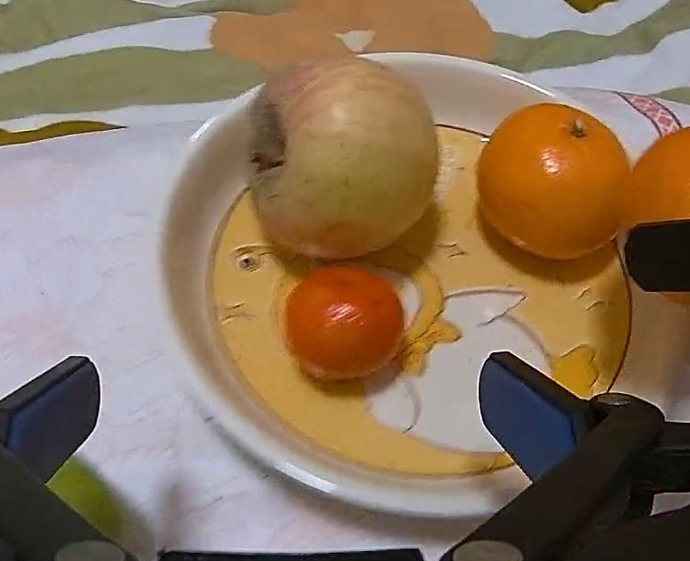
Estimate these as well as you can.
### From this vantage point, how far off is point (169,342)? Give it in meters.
0.200

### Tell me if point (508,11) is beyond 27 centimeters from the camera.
yes

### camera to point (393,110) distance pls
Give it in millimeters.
215

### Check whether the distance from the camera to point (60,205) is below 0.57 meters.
yes

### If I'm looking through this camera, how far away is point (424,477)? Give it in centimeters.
20.6

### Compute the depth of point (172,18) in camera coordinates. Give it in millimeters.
638

